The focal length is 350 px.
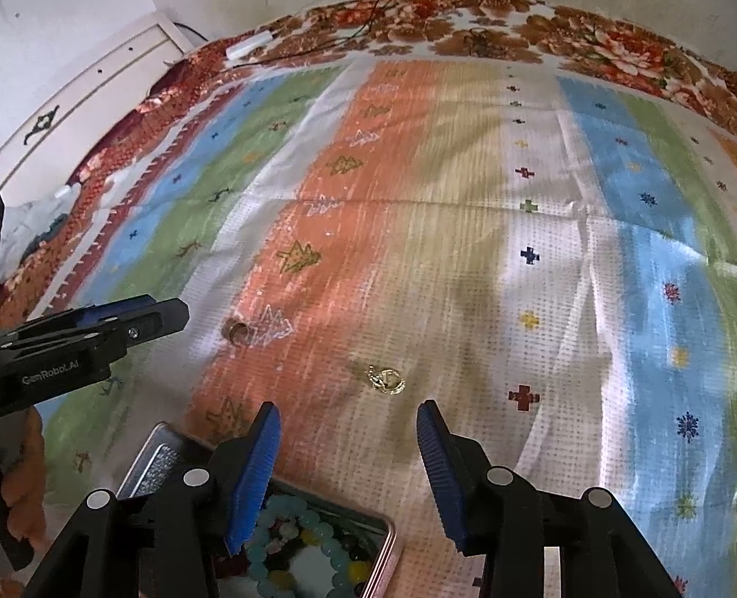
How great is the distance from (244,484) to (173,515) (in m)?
0.02

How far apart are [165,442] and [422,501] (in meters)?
0.15

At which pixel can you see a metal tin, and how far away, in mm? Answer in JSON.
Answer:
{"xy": [384, 557], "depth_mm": 109}

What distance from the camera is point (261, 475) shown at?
3.48 inches

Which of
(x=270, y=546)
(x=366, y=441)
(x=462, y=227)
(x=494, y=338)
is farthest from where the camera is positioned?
(x=462, y=227)

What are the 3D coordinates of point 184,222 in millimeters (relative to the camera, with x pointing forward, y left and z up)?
(369, 219, 96)

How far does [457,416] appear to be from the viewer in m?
0.20

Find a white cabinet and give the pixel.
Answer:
[90,100]

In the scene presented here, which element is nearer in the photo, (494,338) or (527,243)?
(494,338)

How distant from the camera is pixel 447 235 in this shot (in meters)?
0.28

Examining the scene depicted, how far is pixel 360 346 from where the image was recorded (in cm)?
24.1

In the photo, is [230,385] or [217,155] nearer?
[230,385]

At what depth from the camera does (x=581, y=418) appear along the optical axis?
175mm

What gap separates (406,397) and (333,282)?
0.365 feet

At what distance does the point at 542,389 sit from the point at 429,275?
12.0 centimetres

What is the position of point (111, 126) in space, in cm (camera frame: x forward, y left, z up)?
(70.2, 72.4, 52.2)

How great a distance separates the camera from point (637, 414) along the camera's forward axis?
173 millimetres

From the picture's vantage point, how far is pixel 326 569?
0.15 m

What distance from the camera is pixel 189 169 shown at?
0.45 m
